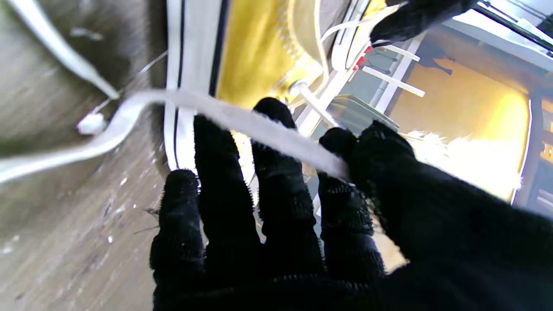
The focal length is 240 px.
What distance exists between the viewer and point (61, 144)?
0.335 feet

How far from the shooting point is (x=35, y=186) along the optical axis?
102 mm

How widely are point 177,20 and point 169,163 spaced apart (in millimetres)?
114

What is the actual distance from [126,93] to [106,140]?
2.7cm

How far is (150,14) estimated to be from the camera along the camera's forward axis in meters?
0.106

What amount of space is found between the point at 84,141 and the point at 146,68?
47 millimetres

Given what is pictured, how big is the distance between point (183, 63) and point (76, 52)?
4.5 cm

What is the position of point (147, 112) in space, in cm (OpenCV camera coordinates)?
(-7.5, -2.8, 13.9)

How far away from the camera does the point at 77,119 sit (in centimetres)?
10.2

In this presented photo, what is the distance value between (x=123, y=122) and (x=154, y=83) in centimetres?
2.8

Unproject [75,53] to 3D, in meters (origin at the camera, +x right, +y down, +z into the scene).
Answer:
(-0.075, -0.040, 0.087)

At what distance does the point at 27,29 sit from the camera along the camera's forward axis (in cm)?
7.1

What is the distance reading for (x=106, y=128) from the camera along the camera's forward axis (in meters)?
0.119

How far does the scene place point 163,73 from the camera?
134mm

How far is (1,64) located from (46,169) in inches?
1.94

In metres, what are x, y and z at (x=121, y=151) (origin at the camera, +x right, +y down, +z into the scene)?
(-0.090, -0.005, 0.138)

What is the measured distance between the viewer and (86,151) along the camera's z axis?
0.116 meters

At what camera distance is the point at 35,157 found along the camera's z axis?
0.095 m
